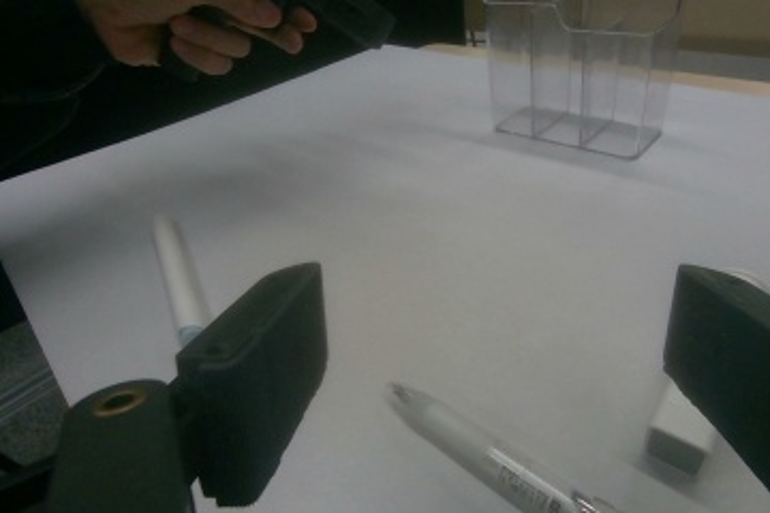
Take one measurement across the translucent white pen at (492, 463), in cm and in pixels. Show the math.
Actual size: about 1.5 cm
Opposite edges: (483, 479), (504, 445)
Size in the image = sqrt((504 - 483)^2 + (479 - 445)^2) = 40 px
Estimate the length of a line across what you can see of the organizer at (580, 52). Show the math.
Actual size: about 13.2 cm
Opposite edges: (490, 79), (670, 79)
Size in the image = 670 - 490 = 180 px
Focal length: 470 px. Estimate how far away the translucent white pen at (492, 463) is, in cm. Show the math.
Depth = focal length * actual size / size in the image = 470 * 1.5 / 40 = 17.6 cm
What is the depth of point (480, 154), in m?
0.371
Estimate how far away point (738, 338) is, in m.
0.078
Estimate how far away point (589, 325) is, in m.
0.220
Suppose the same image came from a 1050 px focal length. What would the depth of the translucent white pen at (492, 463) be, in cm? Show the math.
Depth = focal length * actual size / size in the image = 1050 * 1.5 / 40 = 39.4 cm
